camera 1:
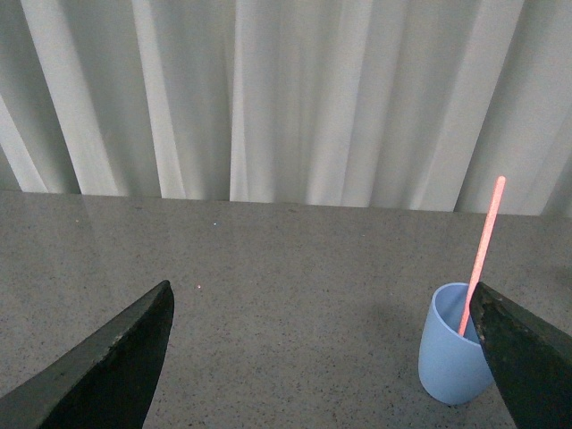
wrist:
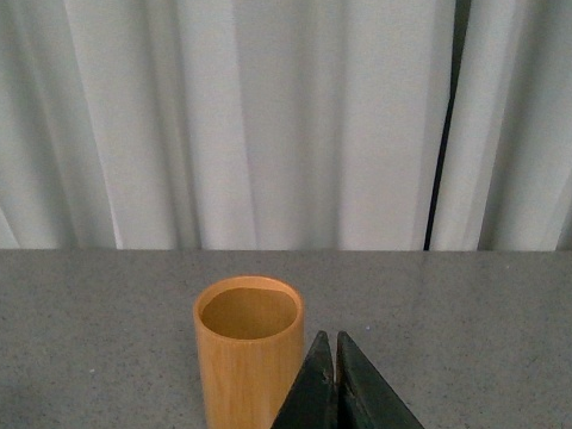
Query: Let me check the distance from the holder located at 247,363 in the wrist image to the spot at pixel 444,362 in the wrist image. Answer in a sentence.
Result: The Euclidean distance from the holder located at 247,363 in the wrist image to the spot at pixel 444,362 in the wrist image measures 24.4 cm.
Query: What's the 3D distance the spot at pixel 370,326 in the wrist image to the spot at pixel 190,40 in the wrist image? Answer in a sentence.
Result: The real-world distance between the spot at pixel 370,326 in the wrist image and the spot at pixel 190,40 in the wrist image is approximately 37.6 cm.
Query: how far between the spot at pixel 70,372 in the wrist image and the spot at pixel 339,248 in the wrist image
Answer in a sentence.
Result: As the crow flies, the spot at pixel 70,372 in the wrist image to the spot at pixel 339,248 in the wrist image is 37.7 cm.
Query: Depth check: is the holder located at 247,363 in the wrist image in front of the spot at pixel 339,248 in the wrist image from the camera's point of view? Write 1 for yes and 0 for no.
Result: 1
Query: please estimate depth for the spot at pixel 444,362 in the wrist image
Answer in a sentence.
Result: The range from the camera to the spot at pixel 444,362 in the wrist image is 46.9 cm.
